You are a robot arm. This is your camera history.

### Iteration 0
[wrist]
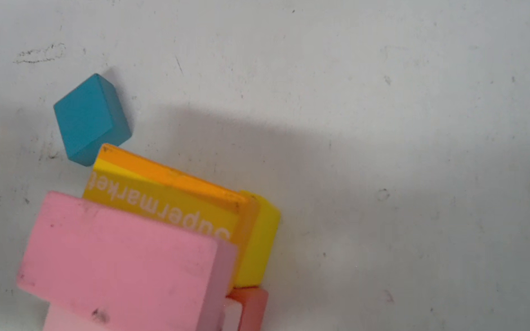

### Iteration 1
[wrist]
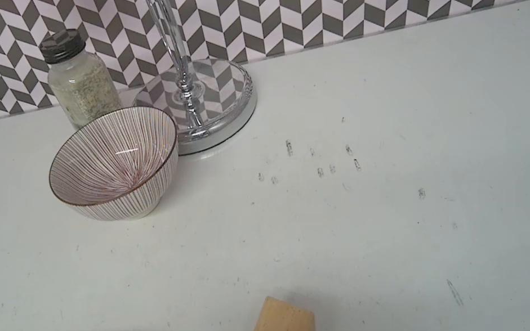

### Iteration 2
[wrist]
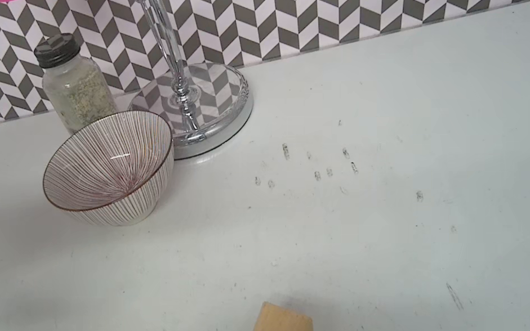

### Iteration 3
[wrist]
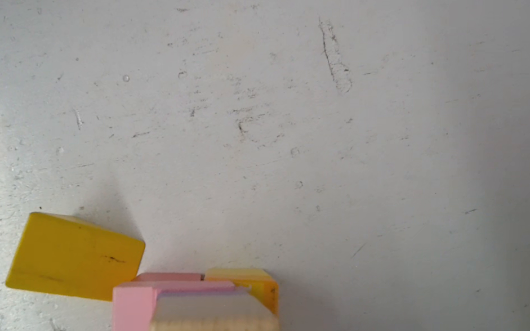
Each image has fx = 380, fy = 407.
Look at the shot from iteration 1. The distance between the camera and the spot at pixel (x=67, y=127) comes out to 44cm.
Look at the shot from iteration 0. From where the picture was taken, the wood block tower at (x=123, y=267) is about 10cm away.
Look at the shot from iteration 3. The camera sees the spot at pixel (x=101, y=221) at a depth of 18cm.
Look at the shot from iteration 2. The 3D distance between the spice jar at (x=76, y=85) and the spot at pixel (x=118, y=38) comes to 15cm.
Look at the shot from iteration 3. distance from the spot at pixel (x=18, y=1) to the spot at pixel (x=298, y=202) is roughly 19cm
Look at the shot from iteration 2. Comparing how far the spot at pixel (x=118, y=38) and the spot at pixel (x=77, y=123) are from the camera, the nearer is the spot at pixel (x=77, y=123).
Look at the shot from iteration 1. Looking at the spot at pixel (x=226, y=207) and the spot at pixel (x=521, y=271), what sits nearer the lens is the spot at pixel (x=521, y=271).
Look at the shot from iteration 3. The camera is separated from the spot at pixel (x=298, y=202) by 20cm.
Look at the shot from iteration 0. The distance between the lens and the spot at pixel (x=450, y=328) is 13cm.
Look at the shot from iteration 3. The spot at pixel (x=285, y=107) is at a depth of 20cm.
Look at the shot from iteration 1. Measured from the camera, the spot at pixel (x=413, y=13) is 51cm away.
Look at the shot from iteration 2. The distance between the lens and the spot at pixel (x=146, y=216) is 32cm.
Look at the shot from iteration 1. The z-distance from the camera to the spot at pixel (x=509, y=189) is 30cm.
